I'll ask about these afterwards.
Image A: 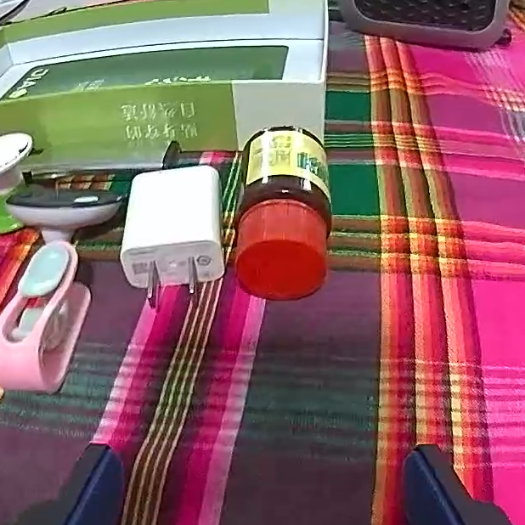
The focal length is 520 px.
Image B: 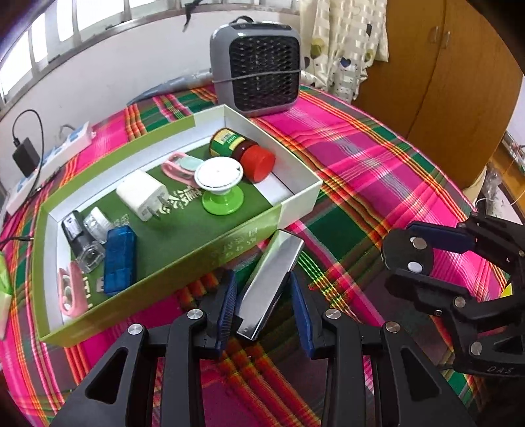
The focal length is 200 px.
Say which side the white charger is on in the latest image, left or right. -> left
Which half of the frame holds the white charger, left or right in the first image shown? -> left
